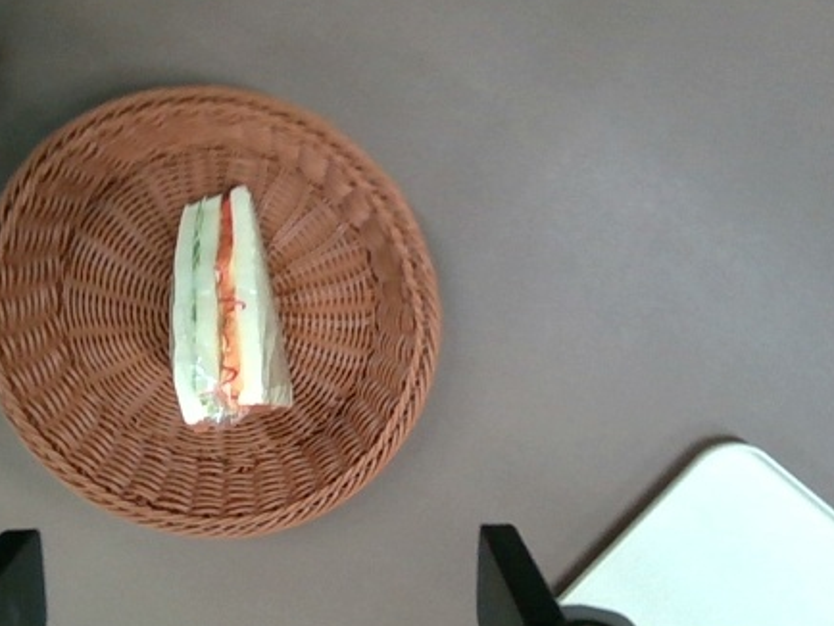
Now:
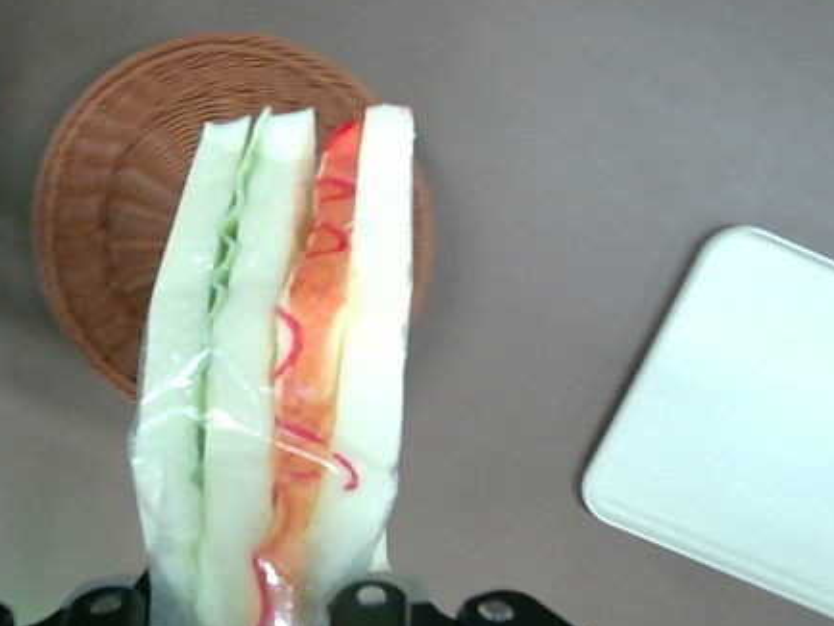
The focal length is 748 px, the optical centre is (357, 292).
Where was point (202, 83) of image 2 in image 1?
[223, 136]
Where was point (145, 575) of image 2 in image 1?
on the gripper
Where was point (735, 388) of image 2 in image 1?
[688, 597]
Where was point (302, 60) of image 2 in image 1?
[347, 153]
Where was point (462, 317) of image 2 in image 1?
[433, 456]
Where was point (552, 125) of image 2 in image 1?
[587, 286]
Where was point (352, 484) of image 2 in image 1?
moved
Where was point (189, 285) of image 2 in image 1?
moved
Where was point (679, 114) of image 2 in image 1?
[718, 311]
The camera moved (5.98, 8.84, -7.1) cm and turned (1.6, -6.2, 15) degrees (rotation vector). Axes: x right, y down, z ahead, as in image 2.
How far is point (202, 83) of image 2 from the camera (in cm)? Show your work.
Match in image 1: (223, 136)
Lens distortion: small
Corrected for the turn = (223, 136) rotated by (-1.6, 6.2, -15) degrees = (273, 188)
Parallax in y = 188 - 83 = 105 px
Pixels from centre = 188 - 292 = -104 px
Depth = (focal length * move down - pixels from centre * move ahead) / parallax = (748 * 8.84 - (-104) * (-7.1)) / 105 = (6612.32 - 738.4) / 105 = 5873.92 / 105 = 55.9 cm
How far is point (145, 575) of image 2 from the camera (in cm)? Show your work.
Match in image 1: it moves with the camera, so can't triangulate
Estimated depth: about 12.5 cm
